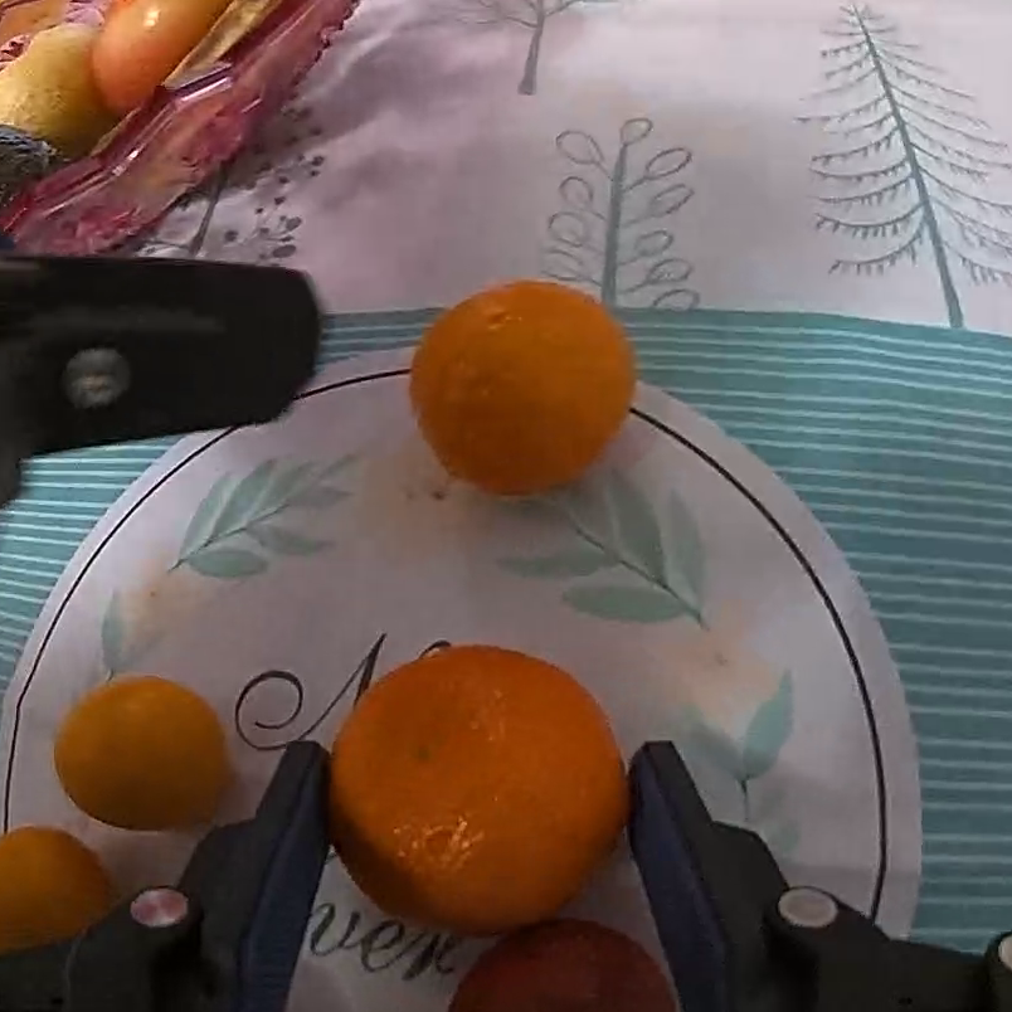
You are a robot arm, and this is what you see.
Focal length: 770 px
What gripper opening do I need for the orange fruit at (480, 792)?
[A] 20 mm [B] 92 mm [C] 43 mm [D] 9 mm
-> C
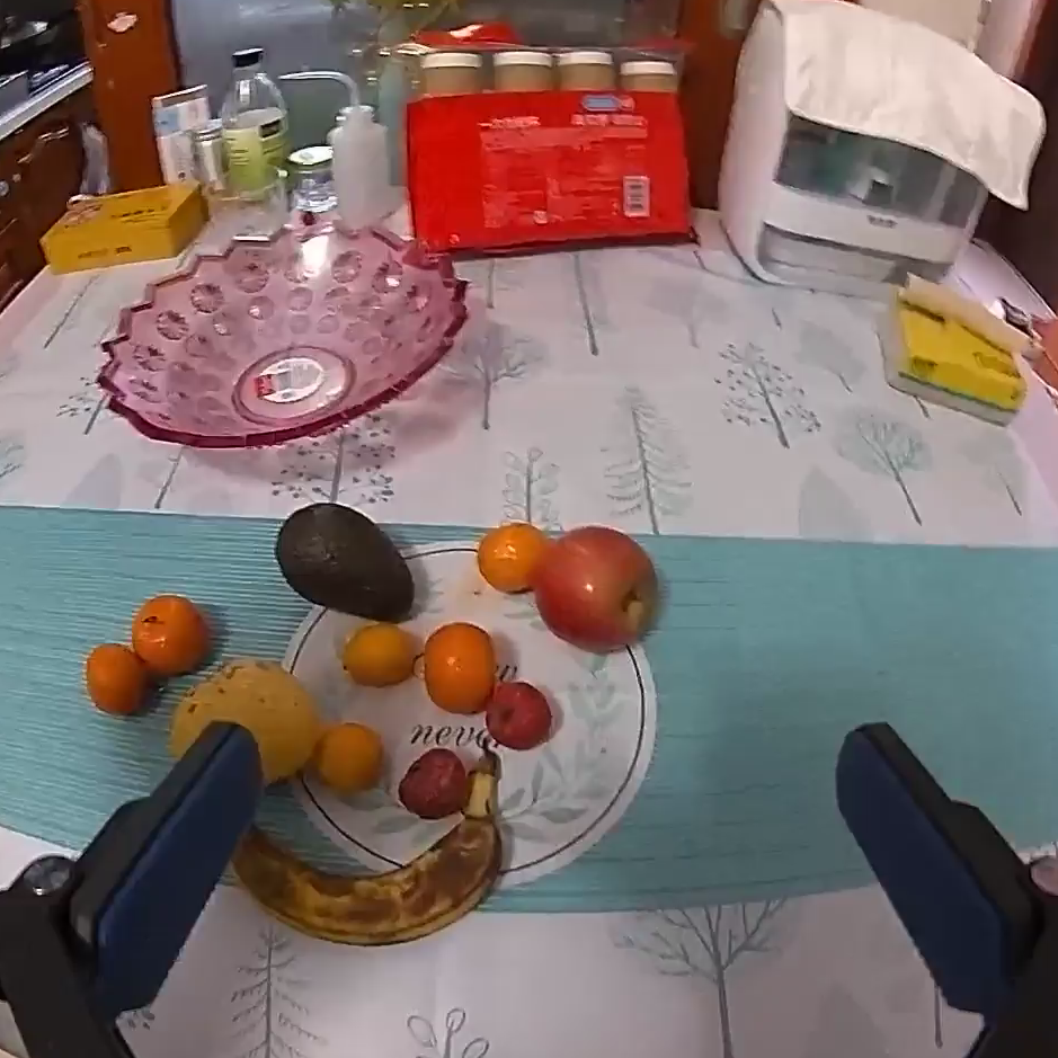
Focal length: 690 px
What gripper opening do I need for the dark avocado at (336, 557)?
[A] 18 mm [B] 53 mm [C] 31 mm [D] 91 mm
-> B
